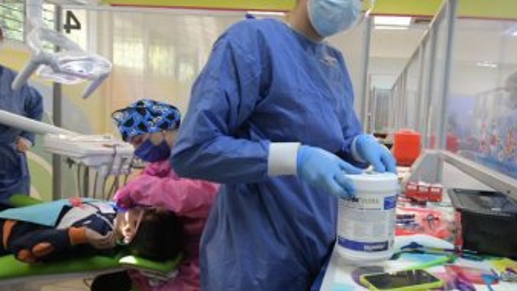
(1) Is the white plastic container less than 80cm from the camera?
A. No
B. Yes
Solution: A
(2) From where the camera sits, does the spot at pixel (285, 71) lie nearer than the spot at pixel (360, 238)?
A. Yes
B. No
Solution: B
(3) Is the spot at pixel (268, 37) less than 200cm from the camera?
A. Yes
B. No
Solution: A
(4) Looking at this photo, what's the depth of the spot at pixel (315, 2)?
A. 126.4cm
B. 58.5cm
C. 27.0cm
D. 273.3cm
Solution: A
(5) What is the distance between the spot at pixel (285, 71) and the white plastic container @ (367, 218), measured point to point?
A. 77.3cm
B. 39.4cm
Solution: B
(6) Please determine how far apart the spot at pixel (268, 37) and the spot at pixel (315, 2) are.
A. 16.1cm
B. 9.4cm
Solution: A
